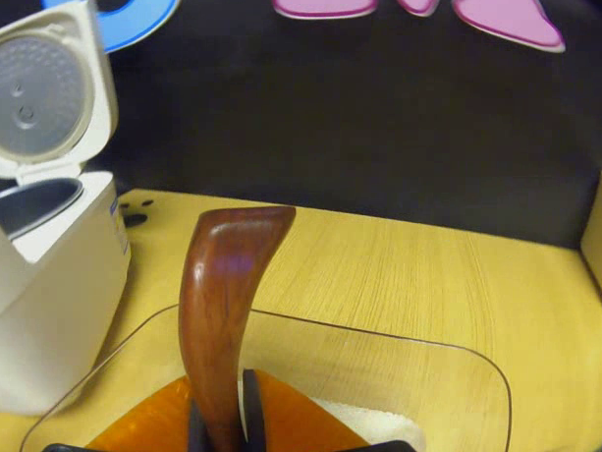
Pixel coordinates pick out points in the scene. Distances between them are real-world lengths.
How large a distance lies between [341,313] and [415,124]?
278mm

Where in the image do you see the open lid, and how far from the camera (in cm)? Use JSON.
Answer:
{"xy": [29, 89], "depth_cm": 22.9}

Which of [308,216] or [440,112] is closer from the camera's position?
[440,112]

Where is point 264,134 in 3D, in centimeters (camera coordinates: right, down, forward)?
(-4.6, -14.9, 43.2)

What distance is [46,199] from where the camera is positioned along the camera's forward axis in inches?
11.14

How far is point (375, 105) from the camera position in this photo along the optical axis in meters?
0.369

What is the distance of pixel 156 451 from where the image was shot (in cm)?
6.3

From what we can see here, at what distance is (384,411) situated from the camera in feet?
0.721

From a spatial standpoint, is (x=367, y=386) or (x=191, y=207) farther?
(x=191, y=207)

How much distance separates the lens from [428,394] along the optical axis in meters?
0.231

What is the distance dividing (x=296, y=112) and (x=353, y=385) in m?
0.364

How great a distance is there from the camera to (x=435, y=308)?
335mm

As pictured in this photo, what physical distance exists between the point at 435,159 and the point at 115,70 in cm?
49.3

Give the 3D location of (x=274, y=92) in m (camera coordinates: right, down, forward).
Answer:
(-0.025, -0.197, 0.381)

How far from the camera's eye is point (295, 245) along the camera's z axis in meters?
0.457

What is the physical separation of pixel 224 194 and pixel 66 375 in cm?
42.4

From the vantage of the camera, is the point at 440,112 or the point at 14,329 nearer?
the point at 14,329

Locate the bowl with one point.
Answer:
[390,426]

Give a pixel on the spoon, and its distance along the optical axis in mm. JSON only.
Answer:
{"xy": [224, 301], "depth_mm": 79}

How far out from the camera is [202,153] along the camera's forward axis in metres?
0.476
